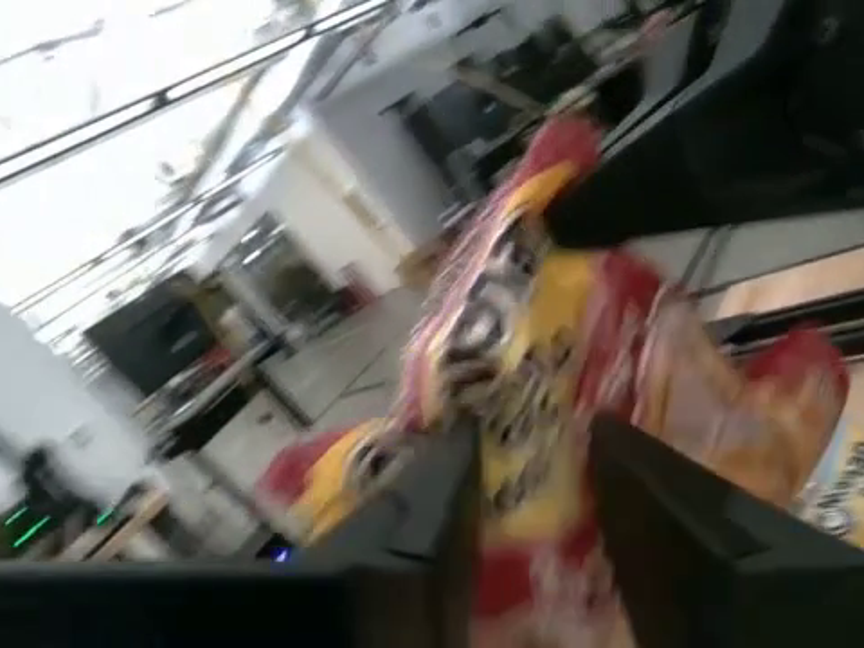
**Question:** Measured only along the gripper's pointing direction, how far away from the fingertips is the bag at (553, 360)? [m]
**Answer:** 0.014

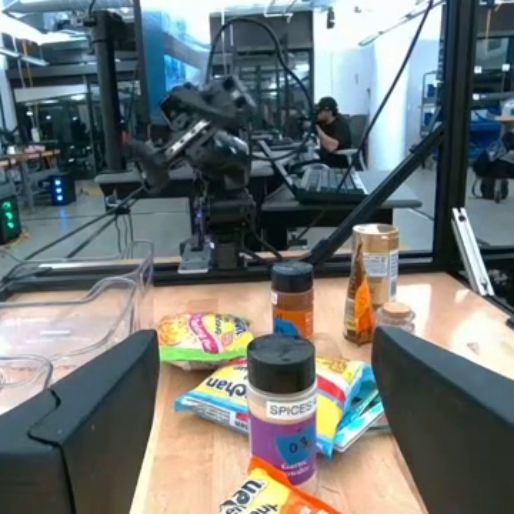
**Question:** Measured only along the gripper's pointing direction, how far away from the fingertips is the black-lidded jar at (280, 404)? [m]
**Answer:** 0.147

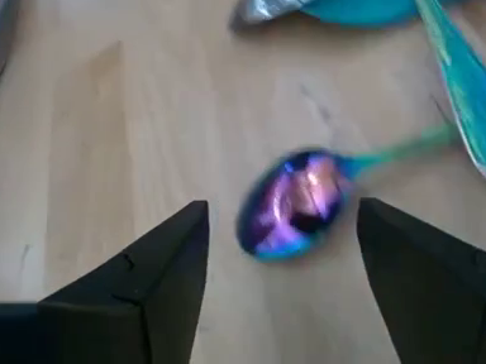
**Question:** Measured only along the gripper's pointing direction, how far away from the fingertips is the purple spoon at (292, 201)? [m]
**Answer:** 0.017

